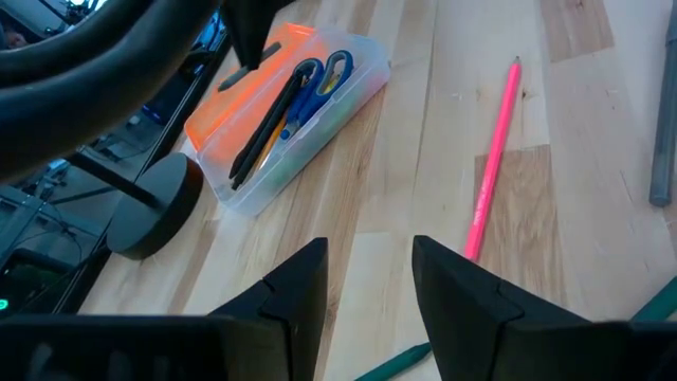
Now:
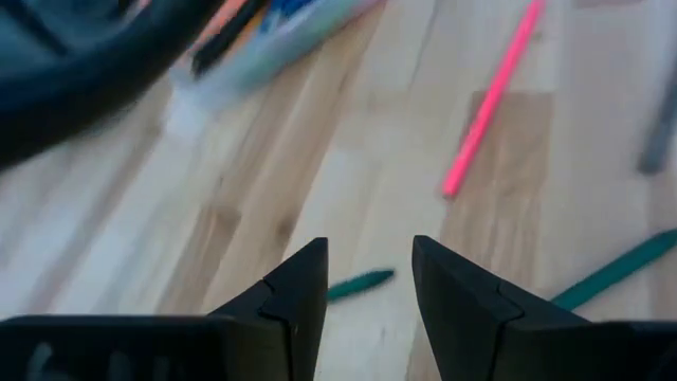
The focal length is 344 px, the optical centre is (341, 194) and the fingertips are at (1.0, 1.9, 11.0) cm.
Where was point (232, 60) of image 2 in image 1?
[261, 169]
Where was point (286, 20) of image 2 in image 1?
[301, 127]
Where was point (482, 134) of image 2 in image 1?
[491, 195]
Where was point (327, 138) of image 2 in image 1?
[353, 221]
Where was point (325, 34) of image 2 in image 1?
[336, 129]
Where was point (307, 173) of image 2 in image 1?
[340, 257]
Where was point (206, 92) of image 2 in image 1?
[245, 199]
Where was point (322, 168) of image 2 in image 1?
[352, 251]
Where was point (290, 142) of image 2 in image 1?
[321, 230]
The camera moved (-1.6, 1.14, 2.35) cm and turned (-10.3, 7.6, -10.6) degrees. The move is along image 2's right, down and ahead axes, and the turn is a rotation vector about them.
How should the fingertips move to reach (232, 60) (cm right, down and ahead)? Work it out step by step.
Match in image 1: (261, 169)
Lens distortion: small
Without the rotation = (261, 169) rotated by (10.3, -7.6, 10.6) degrees = (220, 83)
Parallax in y = 83 − 60 = 23 px
Pixels from centre = 83 − 194 = -111 px
Depth = (focal length × move down − pixels from centre × move ahead) ÷ parallax = (344 × 1.14 − (-111) × 2.35) ÷ 23 = (392.16 − (-260.85)) ÷ 23 = 653.01 ÷ 23 = 28.4 cm
Right of the camera = (x − centre x) × depth ÷ focal length = (232 − 341) × 28.4 ÷ 344 = -9.0 cm
Down from the camera = (y − centre y) × depth ÷ focal length = (60 − 194) × 28.4 ÷ 344 = -11.1 cm
From the fingertips = (right, down, depth) − fingertips = (-9.0, -11.1, 28.4) − (1.0, 1.9, 11.0) = (-10.0, -13.0, 17.4) cm
Would closing now pinch that exact spot? no
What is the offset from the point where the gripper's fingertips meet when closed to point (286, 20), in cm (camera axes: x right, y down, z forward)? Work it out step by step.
Match in image 1: (301, 127)
Lens distortion: small, but there's too little parallax to triangulate reliably
Depth ≈ 29.9 cm
Right of the camera = (x − centre x) × depth ÷ focal length = (286 − 341) × 29.9 ÷ 344 = -4.8 cm
Down from the camera = (y − centre y) × depth ÷ focal length = (20 − 194) × 29.9 ÷ 344 = -15.1 cm
From the fingertips = (right, down, depth) − fingertips = (-4.8, -15.1, 29.9) − (1.0, 1.9, 11.0) = (-5.8, -17.0, 18.9) cm
Would closing now pinch that exact spot? no
